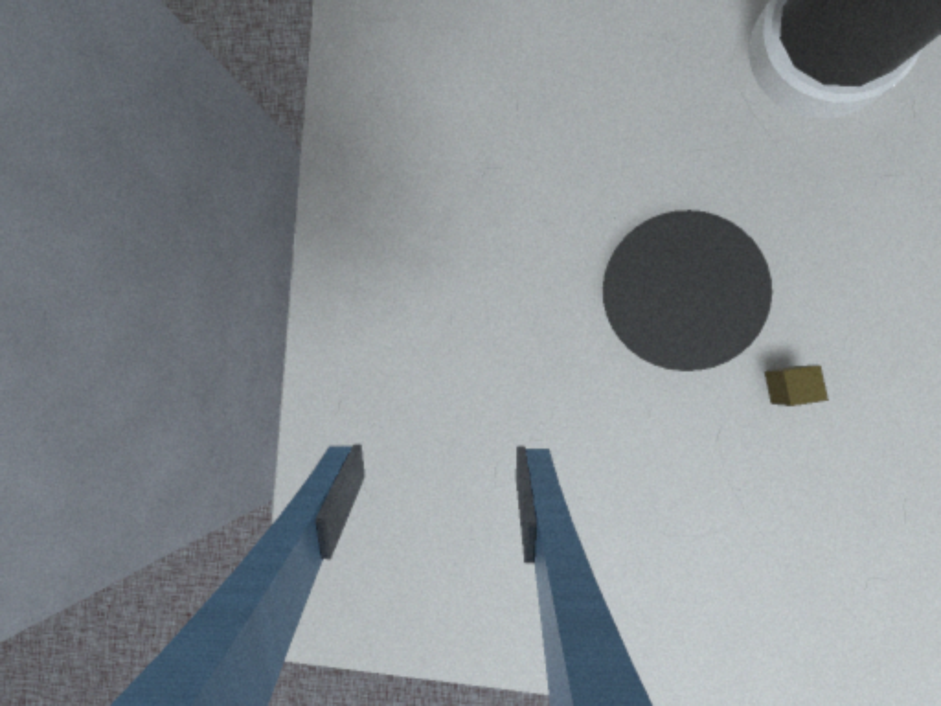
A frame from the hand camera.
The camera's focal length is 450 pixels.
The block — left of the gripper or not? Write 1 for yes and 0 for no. 0
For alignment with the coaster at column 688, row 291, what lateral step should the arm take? right by 13.6 centimeters
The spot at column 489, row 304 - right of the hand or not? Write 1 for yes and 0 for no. 1
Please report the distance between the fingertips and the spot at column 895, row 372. 31.4 centimeters
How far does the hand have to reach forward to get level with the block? 15.5 centimeters
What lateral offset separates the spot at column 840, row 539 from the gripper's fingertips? right by 22.4 centimeters
